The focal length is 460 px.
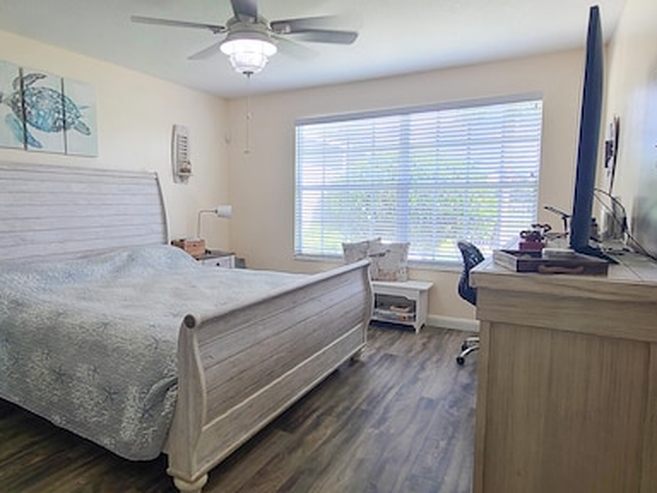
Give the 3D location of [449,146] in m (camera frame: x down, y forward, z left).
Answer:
(-0.91, 4.41, -1.07)

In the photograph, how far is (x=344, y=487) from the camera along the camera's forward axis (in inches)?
79.1

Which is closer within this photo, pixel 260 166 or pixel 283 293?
pixel 283 293

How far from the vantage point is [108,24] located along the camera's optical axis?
2.95 meters

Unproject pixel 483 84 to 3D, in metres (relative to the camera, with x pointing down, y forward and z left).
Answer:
(-1.39, 4.21, -1.30)

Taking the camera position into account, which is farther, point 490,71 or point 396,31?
point 490,71

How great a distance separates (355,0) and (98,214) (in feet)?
8.06

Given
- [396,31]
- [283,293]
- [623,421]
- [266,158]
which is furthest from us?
[266,158]

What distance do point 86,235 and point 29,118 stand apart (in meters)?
0.94

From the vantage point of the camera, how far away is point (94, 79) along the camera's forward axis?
363cm

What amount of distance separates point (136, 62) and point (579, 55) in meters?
3.59

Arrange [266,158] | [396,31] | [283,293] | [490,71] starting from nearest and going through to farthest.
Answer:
[283,293], [396,31], [490,71], [266,158]

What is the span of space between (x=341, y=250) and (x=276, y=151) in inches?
51.6

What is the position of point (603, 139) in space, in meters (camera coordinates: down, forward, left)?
(-0.81, 3.84, -2.05)

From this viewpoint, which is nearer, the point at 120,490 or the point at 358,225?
the point at 120,490

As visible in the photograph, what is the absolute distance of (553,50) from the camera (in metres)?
3.94

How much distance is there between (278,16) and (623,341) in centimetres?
259

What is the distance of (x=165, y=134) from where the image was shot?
438 cm

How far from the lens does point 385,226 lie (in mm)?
4739

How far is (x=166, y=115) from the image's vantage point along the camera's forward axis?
4404 mm

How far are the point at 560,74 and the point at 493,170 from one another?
34.4 inches

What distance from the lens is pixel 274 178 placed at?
5.15 meters

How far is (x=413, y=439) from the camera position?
2440 mm
